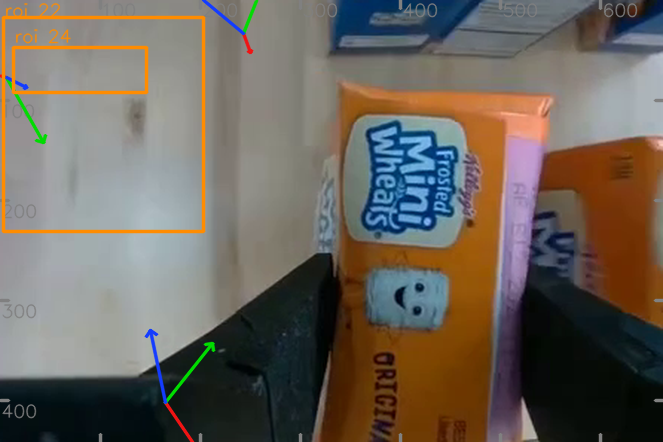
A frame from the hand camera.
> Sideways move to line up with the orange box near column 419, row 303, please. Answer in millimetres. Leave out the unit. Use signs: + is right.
-4
